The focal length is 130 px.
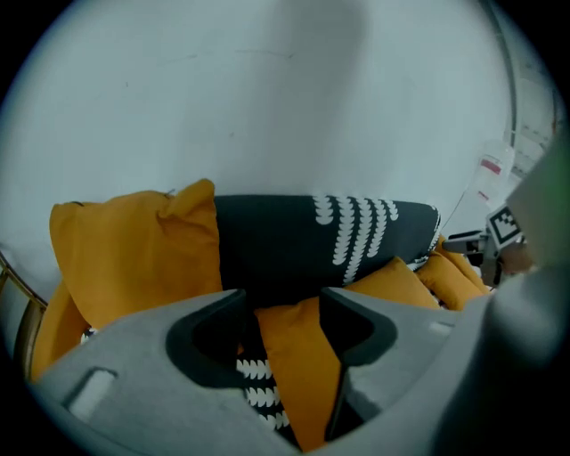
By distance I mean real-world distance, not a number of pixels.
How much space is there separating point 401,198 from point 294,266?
0.458m

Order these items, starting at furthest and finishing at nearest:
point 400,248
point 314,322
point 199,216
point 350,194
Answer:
point 400,248 > point 350,194 > point 314,322 > point 199,216

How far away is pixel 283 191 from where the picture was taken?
11.92 inches

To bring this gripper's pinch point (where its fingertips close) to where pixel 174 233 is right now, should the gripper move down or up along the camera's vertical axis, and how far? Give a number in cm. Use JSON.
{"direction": "up", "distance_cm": 4.3}

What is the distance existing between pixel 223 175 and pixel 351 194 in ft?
1.064

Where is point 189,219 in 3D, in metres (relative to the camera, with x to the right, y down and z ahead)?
(-0.119, -0.007, 0.148)

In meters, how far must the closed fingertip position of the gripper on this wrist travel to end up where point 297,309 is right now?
0.218

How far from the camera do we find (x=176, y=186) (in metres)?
0.243

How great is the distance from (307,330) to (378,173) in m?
0.434

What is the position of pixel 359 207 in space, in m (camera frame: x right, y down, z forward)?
(0.200, -0.049, 0.331)

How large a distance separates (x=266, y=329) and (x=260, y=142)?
0.380m

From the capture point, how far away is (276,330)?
0.233 m

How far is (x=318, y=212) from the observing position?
0.301 m

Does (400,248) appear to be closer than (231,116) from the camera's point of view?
No

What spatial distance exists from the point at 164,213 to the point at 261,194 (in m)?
0.197

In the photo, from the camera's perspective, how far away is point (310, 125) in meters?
0.229

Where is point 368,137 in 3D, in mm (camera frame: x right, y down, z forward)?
(200, -210, 258)

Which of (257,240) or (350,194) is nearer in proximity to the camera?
(257,240)

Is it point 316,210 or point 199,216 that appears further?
point 316,210

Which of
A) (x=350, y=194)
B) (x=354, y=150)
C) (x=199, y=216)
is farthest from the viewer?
(x=350, y=194)

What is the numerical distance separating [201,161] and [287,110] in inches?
7.60

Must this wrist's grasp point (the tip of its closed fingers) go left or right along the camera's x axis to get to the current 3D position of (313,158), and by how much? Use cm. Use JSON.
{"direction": "right", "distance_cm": 5.7}

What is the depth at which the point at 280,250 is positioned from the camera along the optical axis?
0.305 m

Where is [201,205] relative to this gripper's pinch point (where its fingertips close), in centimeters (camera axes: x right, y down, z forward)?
(-11.6, -8.0, 4.9)

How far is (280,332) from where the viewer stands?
229 mm

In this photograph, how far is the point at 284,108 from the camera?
20.3 cm

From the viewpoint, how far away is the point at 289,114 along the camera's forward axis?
0.211 metres
